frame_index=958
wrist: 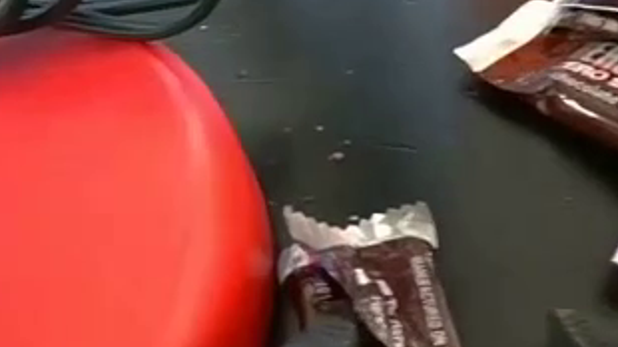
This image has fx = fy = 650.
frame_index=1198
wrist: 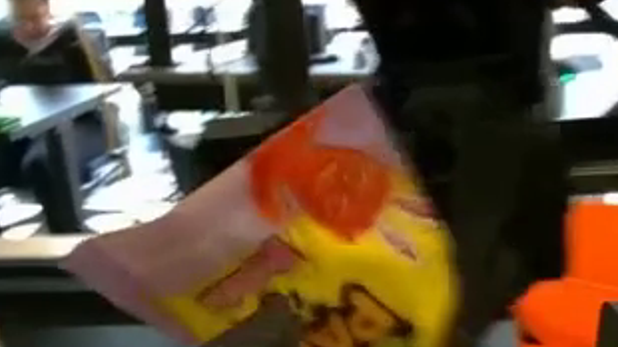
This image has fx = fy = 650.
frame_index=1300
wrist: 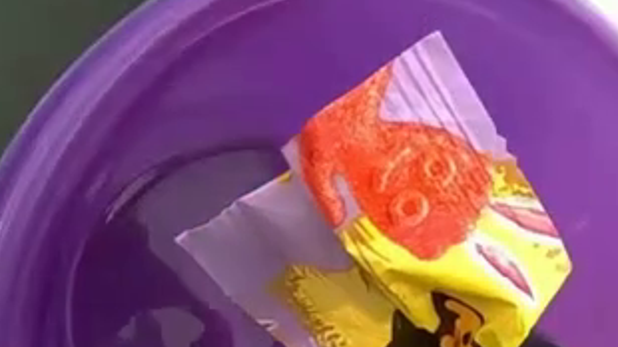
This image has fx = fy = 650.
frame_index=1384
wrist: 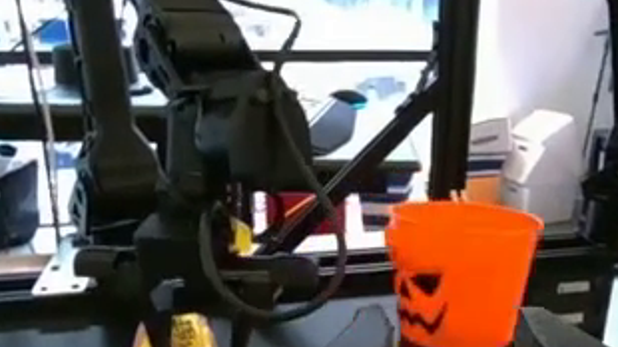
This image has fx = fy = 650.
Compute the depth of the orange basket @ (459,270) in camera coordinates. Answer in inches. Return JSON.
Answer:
{"value_in": 21.9}
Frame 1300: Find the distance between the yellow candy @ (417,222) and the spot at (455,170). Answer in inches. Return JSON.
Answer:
{"value_in": 0.4}
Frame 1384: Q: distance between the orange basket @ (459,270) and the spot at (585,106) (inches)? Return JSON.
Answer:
{"value_in": 131.2}
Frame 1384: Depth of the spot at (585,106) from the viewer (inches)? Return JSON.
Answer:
{"value_in": 139.2}
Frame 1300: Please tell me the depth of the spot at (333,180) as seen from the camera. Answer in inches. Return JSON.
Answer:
{"value_in": 3.8}
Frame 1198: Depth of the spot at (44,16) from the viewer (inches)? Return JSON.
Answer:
{"value_in": 103.1}
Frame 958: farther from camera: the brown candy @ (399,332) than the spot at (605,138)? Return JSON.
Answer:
{"value": false}
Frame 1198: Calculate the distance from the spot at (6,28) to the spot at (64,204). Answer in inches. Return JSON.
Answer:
{"value_in": 36.4}
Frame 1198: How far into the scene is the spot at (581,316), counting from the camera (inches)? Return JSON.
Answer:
{"value_in": 13.2}
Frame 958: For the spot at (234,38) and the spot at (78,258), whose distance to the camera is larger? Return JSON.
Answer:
{"value": "spot at (234,38)"}
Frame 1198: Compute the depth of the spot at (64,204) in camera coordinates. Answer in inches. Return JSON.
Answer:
{"value_in": 86.3}
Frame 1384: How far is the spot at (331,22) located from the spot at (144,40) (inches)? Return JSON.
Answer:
{"value_in": 116.1}
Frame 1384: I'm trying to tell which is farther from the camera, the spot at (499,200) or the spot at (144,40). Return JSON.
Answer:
{"value": "spot at (499,200)"}
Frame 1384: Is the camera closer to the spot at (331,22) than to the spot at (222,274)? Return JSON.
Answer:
{"value": false}
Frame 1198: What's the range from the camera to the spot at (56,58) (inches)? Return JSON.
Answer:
{"value_in": 103.2}
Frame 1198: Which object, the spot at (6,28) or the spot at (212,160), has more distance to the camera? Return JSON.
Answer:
{"value": "spot at (6,28)"}
